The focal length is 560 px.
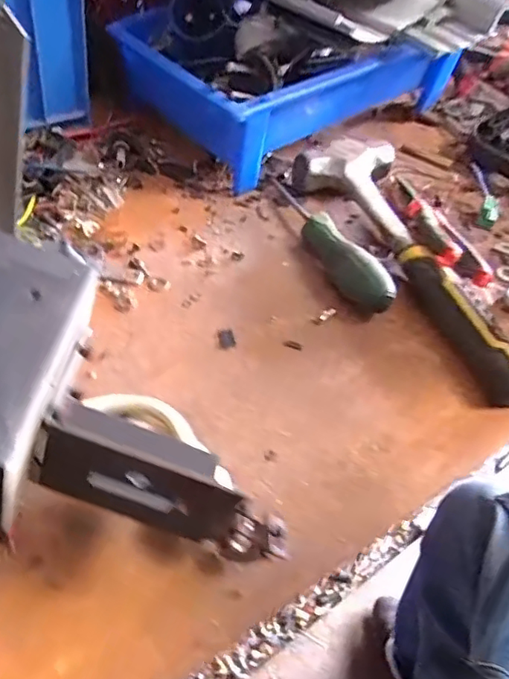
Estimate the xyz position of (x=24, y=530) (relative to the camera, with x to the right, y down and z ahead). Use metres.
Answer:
(-0.140, 0.116, 0.307)

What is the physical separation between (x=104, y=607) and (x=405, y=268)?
0.371 meters

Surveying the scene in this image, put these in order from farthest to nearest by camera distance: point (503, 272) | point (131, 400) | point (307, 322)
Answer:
point (503, 272) > point (307, 322) > point (131, 400)

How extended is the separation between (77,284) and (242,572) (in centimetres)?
19.5

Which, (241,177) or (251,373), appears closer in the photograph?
(251,373)

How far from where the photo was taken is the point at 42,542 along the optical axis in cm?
30.5

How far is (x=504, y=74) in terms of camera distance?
0.716 meters

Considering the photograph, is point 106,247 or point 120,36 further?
point 120,36

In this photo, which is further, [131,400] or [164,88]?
[164,88]

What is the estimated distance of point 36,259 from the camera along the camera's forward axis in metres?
0.241

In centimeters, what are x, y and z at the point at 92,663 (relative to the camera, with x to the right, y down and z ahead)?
(-8.7, 17.6, 27.0)

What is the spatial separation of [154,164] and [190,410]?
301 millimetres

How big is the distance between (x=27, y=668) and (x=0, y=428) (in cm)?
16.3

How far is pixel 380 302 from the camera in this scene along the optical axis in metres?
0.474

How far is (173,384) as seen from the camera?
406 mm

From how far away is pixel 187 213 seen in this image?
53.9cm

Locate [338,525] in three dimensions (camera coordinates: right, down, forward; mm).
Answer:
(51, 121, 360)

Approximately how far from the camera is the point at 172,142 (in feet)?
1.978

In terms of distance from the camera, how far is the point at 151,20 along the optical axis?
618 mm

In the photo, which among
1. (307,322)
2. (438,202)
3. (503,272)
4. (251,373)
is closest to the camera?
(251,373)

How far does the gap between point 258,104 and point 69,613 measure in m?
0.427

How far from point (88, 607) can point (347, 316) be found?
30.2 cm

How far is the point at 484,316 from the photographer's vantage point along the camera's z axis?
466mm
